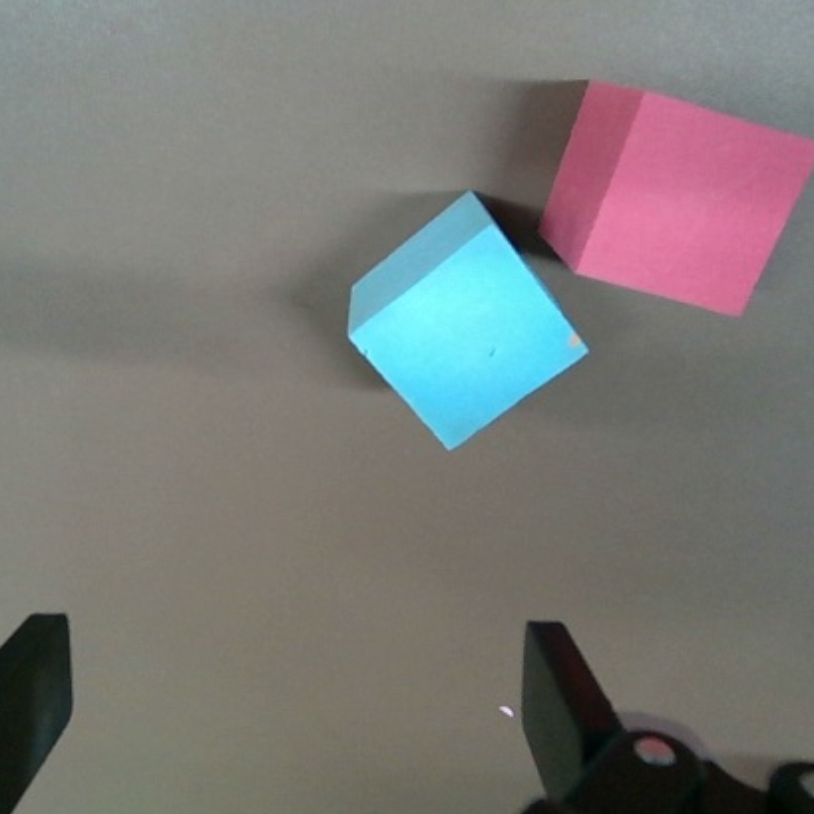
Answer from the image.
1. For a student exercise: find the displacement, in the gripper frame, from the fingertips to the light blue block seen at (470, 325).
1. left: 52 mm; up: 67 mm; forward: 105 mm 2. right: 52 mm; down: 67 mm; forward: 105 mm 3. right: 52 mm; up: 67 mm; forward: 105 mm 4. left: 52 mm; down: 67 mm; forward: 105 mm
3. right: 52 mm; up: 67 mm; forward: 105 mm
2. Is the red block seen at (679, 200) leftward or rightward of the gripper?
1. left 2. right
2. right
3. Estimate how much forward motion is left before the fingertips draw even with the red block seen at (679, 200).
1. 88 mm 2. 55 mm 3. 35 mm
1. 88 mm
